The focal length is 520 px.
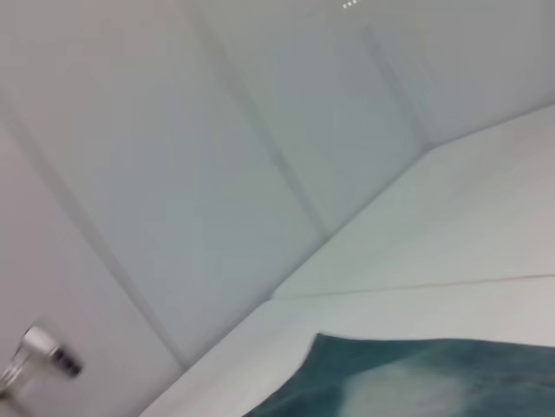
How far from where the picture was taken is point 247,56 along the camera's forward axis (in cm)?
104.2

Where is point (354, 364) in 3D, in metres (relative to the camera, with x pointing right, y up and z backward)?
(0.080, -0.172, -0.586)

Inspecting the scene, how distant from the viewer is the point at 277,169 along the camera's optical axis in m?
1.052

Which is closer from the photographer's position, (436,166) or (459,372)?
(459,372)

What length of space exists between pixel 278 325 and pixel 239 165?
1.072 ft

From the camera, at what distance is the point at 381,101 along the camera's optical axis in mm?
1210

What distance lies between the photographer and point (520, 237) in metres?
0.634

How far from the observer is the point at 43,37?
2.819 ft

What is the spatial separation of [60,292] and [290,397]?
434 mm

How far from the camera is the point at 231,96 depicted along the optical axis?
3.330 feet

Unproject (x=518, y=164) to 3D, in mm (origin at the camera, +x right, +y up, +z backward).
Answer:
(384, 74, -864)

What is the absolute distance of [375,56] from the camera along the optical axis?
3.933 ft

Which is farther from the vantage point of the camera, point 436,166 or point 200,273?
point 436,166

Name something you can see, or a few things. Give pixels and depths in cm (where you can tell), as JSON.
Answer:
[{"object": "small metal fitting", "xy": [43, 353]}, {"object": "shorts", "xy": [416, 382], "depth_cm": 48.9}]

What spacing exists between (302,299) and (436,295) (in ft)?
1.015

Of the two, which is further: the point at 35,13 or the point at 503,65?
the point at 503,65

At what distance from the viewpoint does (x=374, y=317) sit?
0.669 meters

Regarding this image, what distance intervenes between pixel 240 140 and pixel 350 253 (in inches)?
11.91
